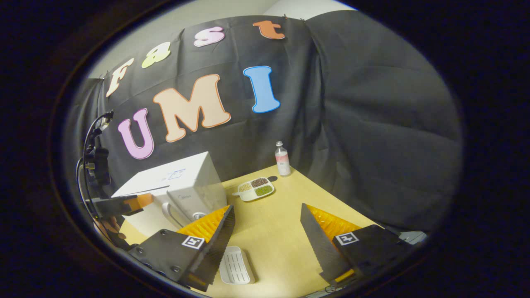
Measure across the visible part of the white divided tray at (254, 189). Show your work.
Real size ≈ 15.7 cm
Edge pixels: (238, 195), (272, 183)
Size in the image = √((272 − 238)² + (195 − 183)²) = 36 px
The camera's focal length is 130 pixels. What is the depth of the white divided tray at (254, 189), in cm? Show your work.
Depth = focal length × real size ÷ size in the image = 130 × 15.7 ÷ 36 = 56.7 cm
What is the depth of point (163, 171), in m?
0.35
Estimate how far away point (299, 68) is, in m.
0.60
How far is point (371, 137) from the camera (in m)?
0.51
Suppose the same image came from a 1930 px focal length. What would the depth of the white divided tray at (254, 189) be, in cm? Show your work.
Depth = focal length × real size ÷ size in the image = 1930 × 15.7 ÷ 36 = 841.7 cm
